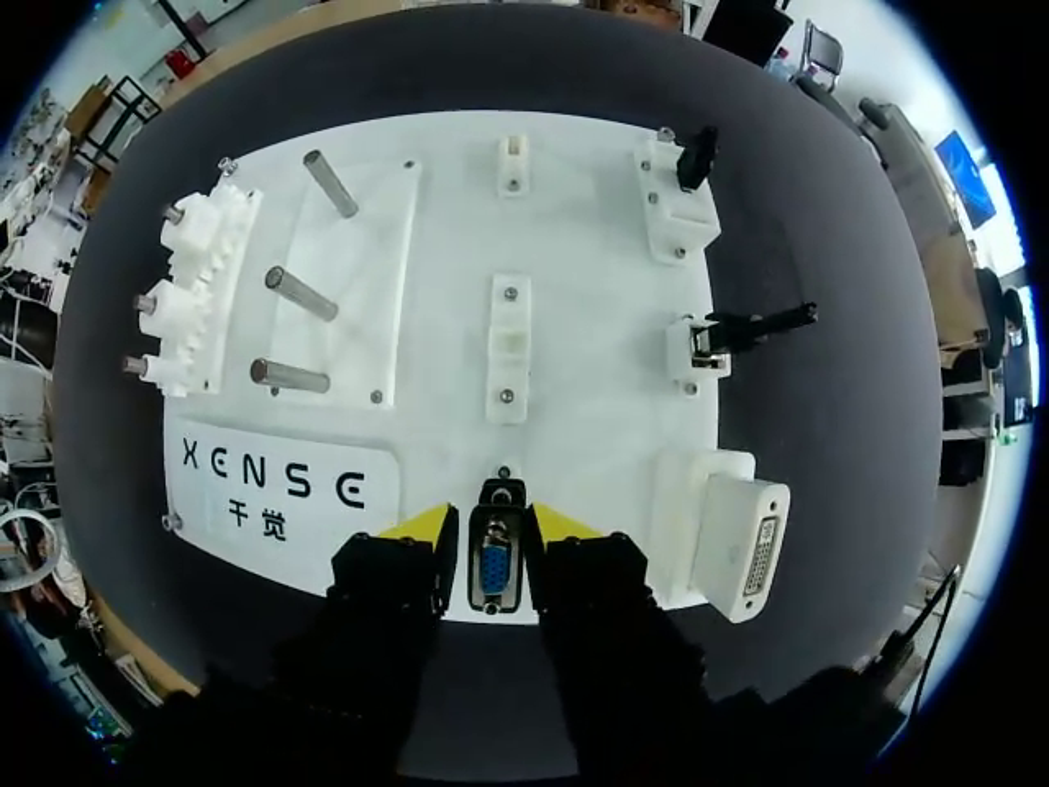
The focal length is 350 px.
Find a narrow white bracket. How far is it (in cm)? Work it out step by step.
Position in the image: (512, 291)
Endpoints: (505, 424), (513, 276)
Size in the image = sqrt((513 - 505)**2 + (424 - 276)**2) = 148 px
Physical size ~ 5.9 cm
Distance from the camera = focal length * physical size / size in the image = 350 * 5.9 / 148 = 14.0 cm
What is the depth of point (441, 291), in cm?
13.8
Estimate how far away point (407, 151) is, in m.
0.14
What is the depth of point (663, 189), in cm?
12.3
